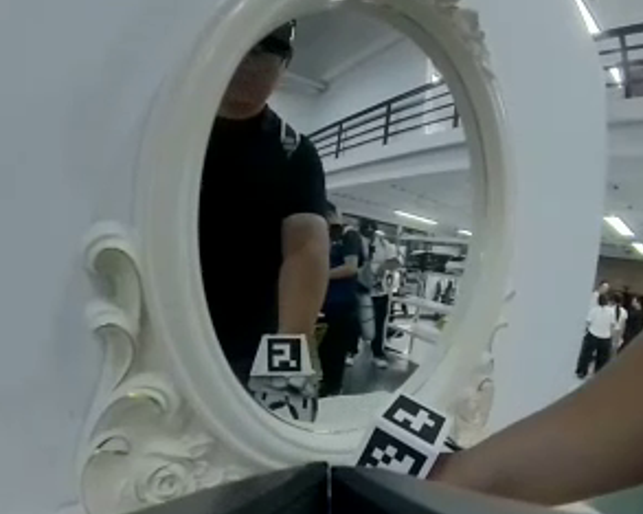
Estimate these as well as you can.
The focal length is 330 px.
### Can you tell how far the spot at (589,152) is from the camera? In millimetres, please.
Approximately 830 mm

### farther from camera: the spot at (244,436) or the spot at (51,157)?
The spot at (244,436)

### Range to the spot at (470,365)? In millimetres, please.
Approximately 512 mm

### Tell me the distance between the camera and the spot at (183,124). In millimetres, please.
Approximately 261 mm

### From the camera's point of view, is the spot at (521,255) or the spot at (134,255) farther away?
The spot at (521,255)

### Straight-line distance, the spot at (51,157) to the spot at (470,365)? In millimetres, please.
Approximately 622 mm

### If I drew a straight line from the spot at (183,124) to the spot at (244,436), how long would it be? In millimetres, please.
Approximately 301 mm

